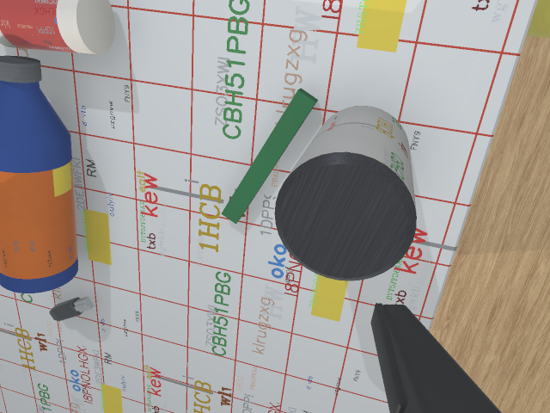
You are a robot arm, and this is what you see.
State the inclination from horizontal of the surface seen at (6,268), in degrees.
3
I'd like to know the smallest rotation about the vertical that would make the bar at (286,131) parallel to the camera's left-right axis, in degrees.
59
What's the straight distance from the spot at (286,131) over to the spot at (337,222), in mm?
123
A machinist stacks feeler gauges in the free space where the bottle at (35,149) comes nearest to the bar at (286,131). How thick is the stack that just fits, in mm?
128
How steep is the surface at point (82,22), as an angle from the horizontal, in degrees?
90
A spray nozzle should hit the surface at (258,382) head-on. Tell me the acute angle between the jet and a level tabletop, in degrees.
90
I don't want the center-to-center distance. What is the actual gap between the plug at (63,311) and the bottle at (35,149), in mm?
41
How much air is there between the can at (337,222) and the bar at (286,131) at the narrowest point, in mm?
13
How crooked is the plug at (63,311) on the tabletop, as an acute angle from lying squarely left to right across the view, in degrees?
26
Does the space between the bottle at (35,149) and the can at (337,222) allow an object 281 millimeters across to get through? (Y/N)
N
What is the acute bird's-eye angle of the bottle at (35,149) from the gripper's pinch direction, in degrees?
82
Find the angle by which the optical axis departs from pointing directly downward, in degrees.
28
